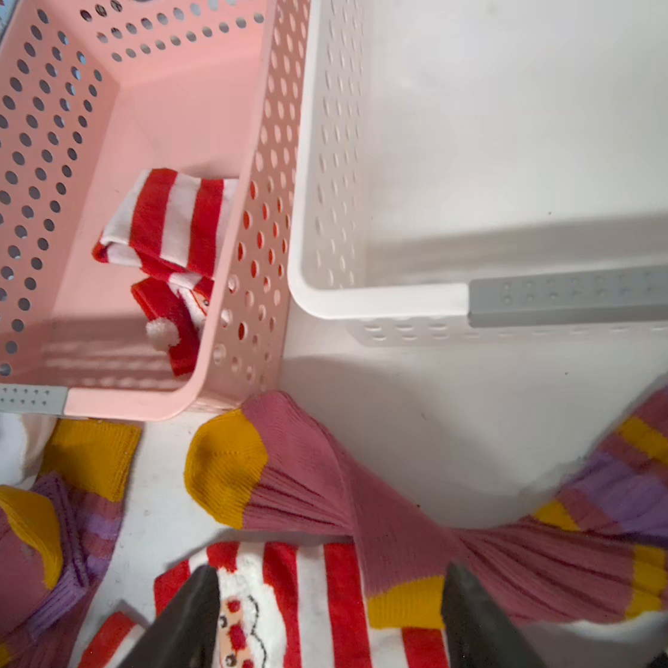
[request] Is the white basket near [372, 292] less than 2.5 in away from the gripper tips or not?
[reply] No.
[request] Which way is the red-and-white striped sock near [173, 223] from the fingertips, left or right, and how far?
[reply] 8.8 cm to the left.
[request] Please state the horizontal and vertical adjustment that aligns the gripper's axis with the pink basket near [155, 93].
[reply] 14.7 cm to the left; 12.0 cm up.
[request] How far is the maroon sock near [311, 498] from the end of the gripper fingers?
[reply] 10.5 cm.
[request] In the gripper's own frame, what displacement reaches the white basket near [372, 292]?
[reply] 1.5 cm to the right; 4.3 cm up; 7.2 cm forward.
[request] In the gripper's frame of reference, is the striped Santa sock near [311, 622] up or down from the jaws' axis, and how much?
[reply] 8.9 cm down.
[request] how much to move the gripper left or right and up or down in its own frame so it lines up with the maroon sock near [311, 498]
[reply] 0.9 cm to the left; 6.0 cm down.
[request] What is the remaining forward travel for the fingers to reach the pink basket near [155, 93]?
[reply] 33.0 cm.
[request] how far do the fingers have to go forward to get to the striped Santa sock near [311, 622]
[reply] 4.7 cm.
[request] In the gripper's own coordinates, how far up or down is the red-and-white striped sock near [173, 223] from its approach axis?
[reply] 4.9 cm up.
